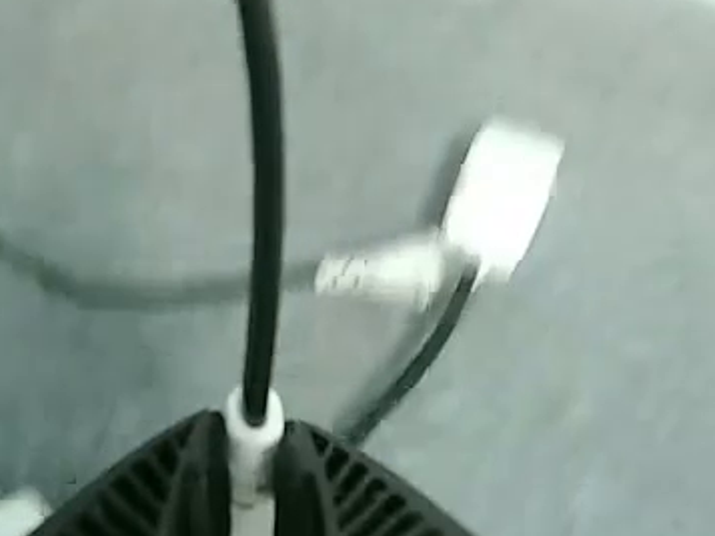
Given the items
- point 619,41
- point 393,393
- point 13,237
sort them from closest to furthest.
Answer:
1. point 393,393
2. point 13,237
3. point 619,41

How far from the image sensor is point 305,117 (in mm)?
348

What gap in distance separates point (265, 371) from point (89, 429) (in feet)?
0.547

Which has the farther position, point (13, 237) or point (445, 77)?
point (445, 77)

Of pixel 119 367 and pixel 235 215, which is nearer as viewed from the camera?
pixel 119 367

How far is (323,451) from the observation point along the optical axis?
4.60 inches

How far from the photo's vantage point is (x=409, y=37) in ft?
1.245

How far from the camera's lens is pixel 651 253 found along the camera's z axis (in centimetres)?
32.8

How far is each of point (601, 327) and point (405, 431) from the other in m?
0.080

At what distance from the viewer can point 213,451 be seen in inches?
4.44

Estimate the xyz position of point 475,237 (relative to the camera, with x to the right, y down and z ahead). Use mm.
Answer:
(39, -10, 303)

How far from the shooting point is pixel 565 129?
35.9 centimetres

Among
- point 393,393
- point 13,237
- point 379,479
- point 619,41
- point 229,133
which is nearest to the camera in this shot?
point 379,479

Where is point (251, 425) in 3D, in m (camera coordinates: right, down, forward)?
(-0.014, 0.021, 0.120)

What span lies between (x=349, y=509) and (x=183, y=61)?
285mm

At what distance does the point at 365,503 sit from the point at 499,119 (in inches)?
10.75

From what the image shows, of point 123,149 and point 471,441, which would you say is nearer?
point 471,441

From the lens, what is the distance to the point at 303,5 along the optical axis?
0.383 m

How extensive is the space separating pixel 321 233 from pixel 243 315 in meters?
0.043

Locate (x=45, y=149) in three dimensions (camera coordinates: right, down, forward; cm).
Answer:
(-11.4, -4.3, 32.4)

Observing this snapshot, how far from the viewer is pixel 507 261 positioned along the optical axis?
0.303 metres

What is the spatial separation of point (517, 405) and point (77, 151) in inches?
7.06

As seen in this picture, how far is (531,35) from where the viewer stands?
0.388 m
